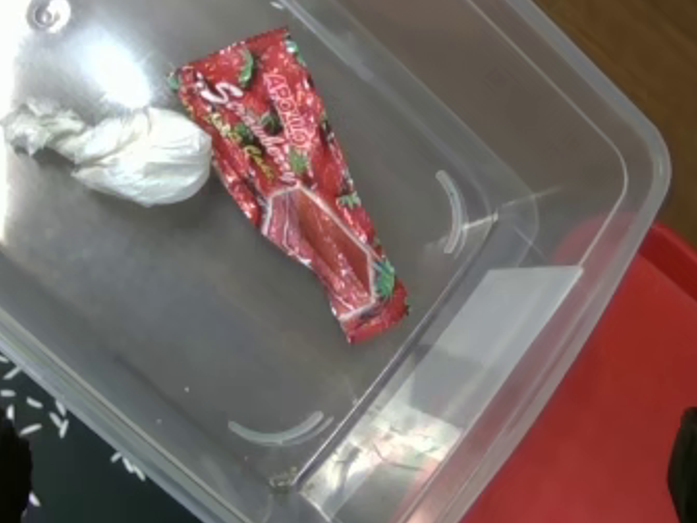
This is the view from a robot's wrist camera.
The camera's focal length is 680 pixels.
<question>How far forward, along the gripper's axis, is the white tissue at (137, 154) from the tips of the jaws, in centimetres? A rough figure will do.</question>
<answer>Around 16 cm</answer>
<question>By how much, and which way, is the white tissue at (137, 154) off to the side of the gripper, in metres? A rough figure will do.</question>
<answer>Left: 0.08 m</answer>
